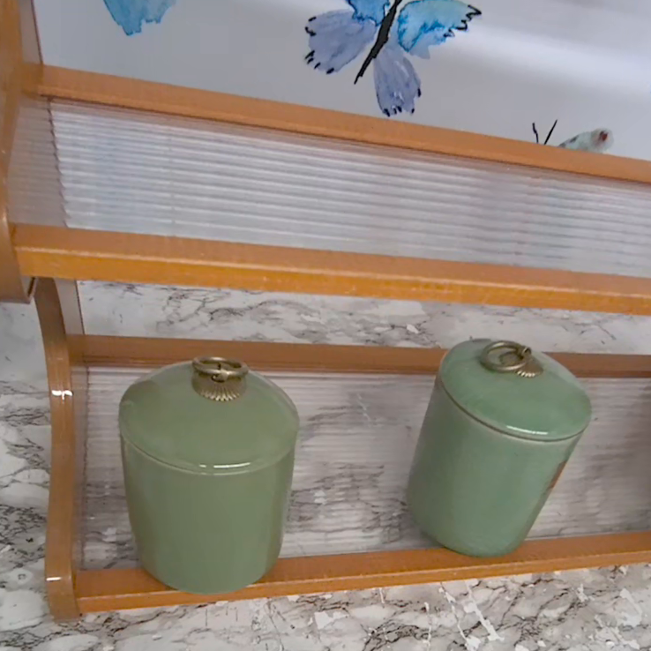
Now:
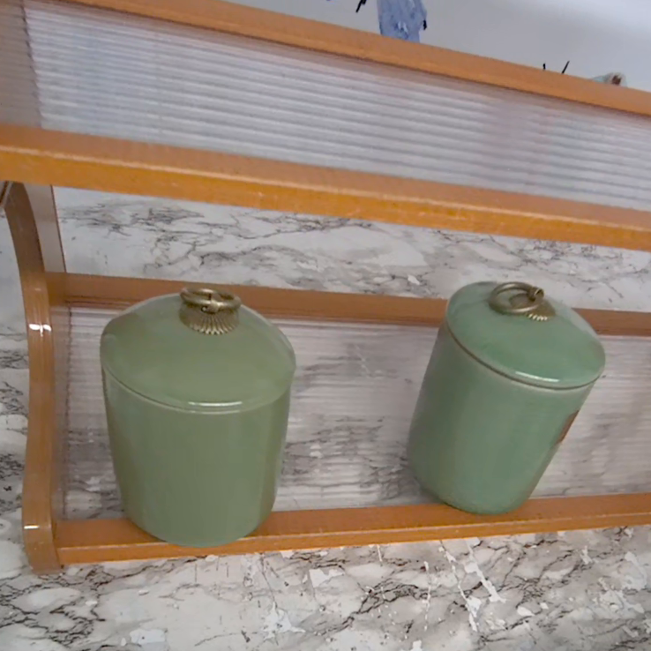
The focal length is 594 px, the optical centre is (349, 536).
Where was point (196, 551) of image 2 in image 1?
[206, 598]
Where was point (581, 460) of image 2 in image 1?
[576, 500]
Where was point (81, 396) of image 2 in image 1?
[98, 451]
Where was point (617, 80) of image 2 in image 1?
[604, 137]
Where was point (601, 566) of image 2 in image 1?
[596, 604]
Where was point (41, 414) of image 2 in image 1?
[62, 472]
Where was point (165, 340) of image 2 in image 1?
[178, 406]
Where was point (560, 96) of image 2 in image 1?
[546, 166]
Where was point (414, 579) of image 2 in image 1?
[415, 620]
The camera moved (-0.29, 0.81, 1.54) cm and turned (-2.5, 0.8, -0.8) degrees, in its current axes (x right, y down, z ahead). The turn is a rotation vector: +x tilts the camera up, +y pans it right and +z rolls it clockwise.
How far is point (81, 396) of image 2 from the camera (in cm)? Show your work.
Match in image 1: (98, 451)
Lens distortion: small, but non-square pixels can throw off triangulation
Estimated depth ≈ 32.4 cm
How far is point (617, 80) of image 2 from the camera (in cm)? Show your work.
Match in image 1: (604, 137)
Lens distortion: small, but non-square pixels can throw off triangulation
Estimated depth ≈ 55.3 cm
